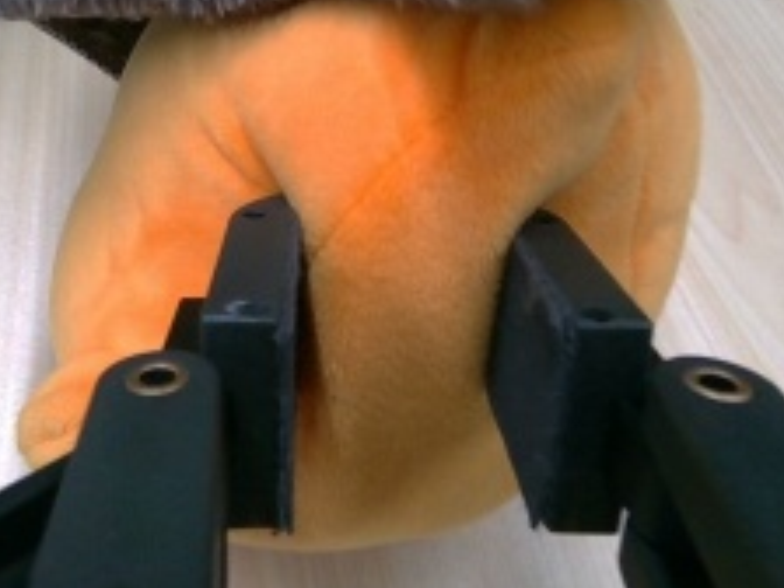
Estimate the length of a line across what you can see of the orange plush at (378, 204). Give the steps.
Physical span ≈ 7.2 cm
Edge pixels: (304, 546), (422, 9)
Apparent span = √((422 − 304)² + (546 − 9)²) = 550 px
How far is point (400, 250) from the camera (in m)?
0.086
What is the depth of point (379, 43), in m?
0.087
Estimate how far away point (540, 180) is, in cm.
8.8
